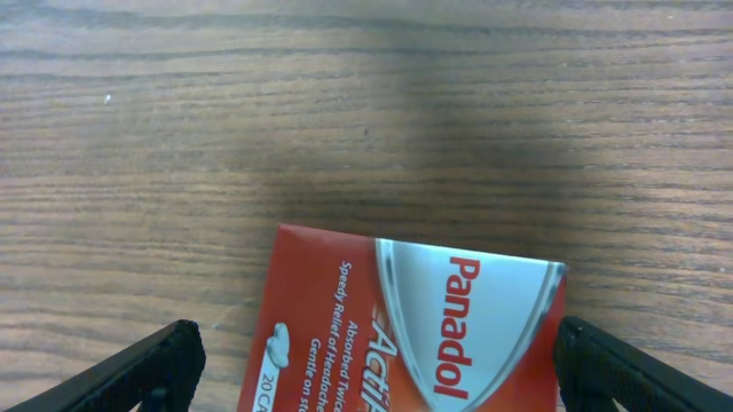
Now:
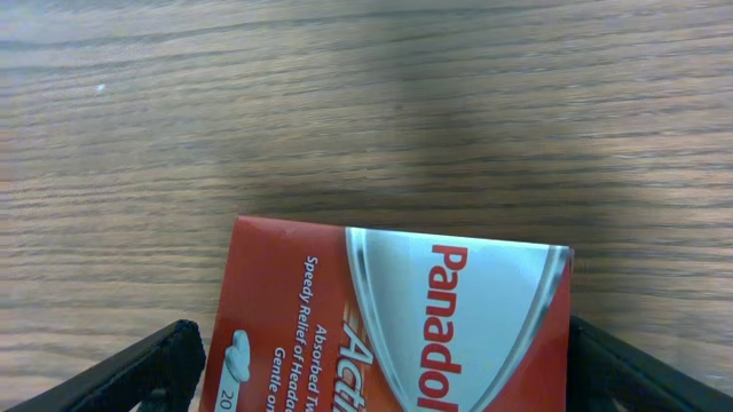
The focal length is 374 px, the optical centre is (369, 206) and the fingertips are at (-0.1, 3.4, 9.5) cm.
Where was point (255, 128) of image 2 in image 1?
[246, 142]
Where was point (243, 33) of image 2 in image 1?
[238, 58]
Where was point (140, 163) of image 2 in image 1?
[141, 167]
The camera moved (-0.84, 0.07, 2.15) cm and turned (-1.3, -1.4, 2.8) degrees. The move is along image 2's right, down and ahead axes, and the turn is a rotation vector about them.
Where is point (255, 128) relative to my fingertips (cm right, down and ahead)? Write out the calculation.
Match in image 1: (246, 142)
Lens distortion: small
Without the rotation = (246, 142) rotated by (1.3, 1.4, -2.8) degrees = (252, 140)
Disparity in y = 140 - 128 = 12 px
Pixels from centre = 140 - 206 = -66 px
Depth = (focal length × move down - pixels from centre × move ahead) / disparity = (374 × 0.07 - (-66) × 2.15) / 12 = (26.18 - (-141.9)) / 12 = 168.08 / 12 = 14.0 cm
Right of the camera = (x - centre x) × depth / focal length = (255 - 369) × 14.0 / 374 = -4.3 cm
Down from the camera = (y - centre y) × depth / focal length = (128 - 206) × 14.0 / 374 = -2.9 cm
Offset = (right, down, depth) - fingertips = (-4.3, -2.9, 14.0) - (-0.1, 3.4, 9.5) = (-4.2, -6.3, 4.5) cm
If I closed now, would that point be between the fingertips? no
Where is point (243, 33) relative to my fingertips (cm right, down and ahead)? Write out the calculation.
Match in image 1: (238, 58)
Lens distortion: small
Without the rotation = (238, 58) rotated by (1.3, 1.4, -2.8) degrees = (240, 56)
Disparity in y = 56 - 33 = 23 px
Pixels from centre = 56 - 206 = -150 px
Depth = (focal length × move down - pixels from centre × move ahead) / disparity = (374 × 0.07 - (-150) × 2.15) / 23 = (26.18 - (-322.5)) / 23 = 348.68 / 23 = 15.2 cm
Right of the camera = (x - centre x) × depth / focal length = (243 - 369) × 15.2 / 374 = -5.1 cm
Down from the camera = (y - centre y) × depth / focal length = (33 - 206) × 15.2 / 374 = -7.0 cm
Offset = (right, down, depth) - fingertips = (-5.1, -7.0, 15.2) - (-0.1, 3.4, 9.5) = (-5.0, -10.4, 5.7) cm
If I closed now, would that point be between the fingertips? no
